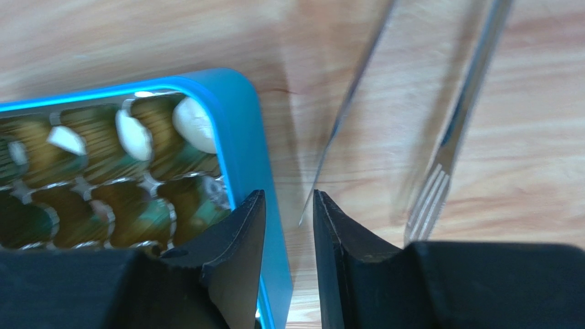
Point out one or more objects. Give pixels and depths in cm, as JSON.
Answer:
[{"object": "fork", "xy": [439, 172], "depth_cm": 17.1}]

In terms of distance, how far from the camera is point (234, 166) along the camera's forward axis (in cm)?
12.8

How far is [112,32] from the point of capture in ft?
0.575

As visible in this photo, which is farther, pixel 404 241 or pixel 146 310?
pixel 404 241

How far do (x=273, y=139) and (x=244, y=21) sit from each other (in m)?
0.068

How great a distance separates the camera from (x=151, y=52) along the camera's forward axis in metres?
0.176

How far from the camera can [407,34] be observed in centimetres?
14.8

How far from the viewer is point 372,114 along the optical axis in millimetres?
166

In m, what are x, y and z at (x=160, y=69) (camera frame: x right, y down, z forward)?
(-0.078, -0.057, 0.179)

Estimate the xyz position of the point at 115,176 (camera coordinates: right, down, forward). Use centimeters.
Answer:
(-10.1, 0.8, 17.0)

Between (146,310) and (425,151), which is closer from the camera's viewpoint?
(146,310)

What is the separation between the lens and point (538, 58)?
14.2 cm

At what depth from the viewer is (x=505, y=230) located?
17.7cm

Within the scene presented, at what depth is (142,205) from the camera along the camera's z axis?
179mm

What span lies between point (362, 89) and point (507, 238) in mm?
128

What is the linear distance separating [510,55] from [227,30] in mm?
146

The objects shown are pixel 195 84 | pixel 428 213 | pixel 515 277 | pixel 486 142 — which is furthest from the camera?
pixel 428 213

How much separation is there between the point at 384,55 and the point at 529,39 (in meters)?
0.067
